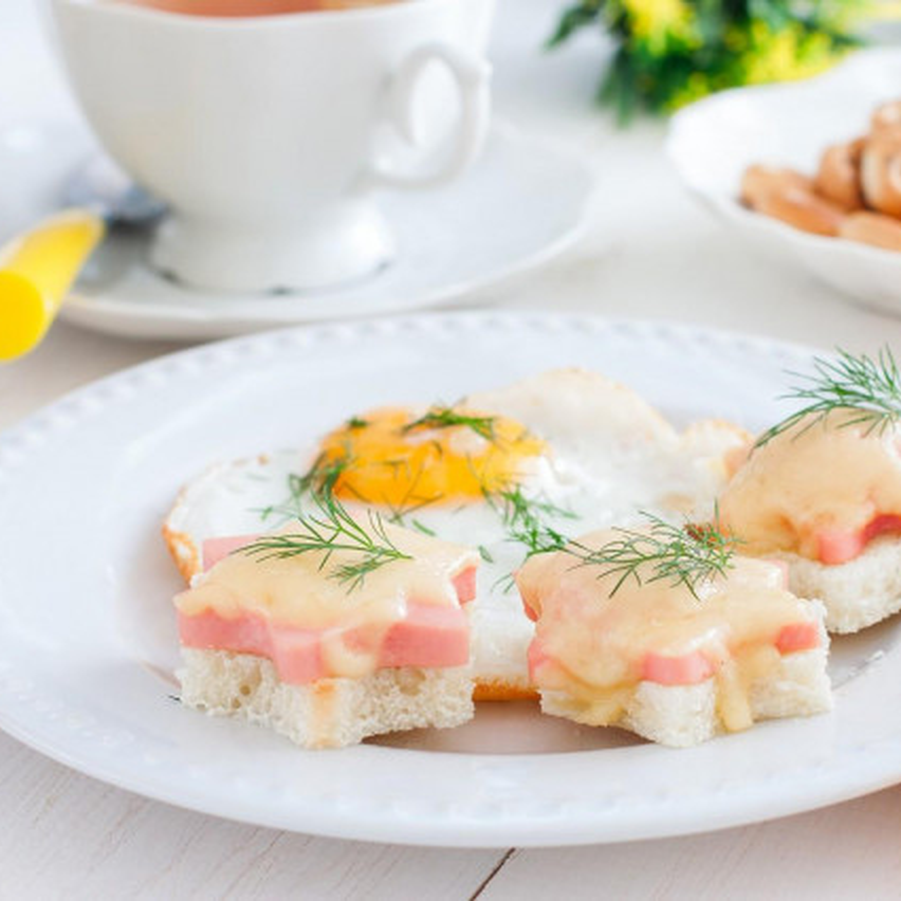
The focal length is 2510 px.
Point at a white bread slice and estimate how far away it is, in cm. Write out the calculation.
Location: (324, 699)
Edge pixels: (180, 688), (474, 709)
Apparent size = sqrt((474 - 180)^2 + (709 - 688)^2) = 295 px
True size ≈ 5.4 cm
Depth = focal length * true size / apparent size = 2510 * 5.4 / 295 = 45.9 cm
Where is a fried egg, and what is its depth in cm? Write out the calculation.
Location: (479, 487)
Edge pixels: (166, 521), (749, 440)
Apparent size = sqrt((749 - 166)^2 + (521 - 440)^2) = 589 px
True size ≈ 12.9 cm
Depth = focal length * true size / apparent size = 2510 * 12.9 / 589 = 55.0 cm
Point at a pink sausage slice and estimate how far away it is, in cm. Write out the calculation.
Location: (305, 644)
Edge pixels: (180, 641), (468, 639)
Apparent size = sqrt((468 - 180)^2 + (641 - 639)^2) = 288 px
True size ≈ 5.2 cm
Depth = focal length * true size / apparent size = 2510 * 5.2 / 288 = 45.3 cm
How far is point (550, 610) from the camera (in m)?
0.465
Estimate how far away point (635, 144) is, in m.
0.877
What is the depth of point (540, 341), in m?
0.620
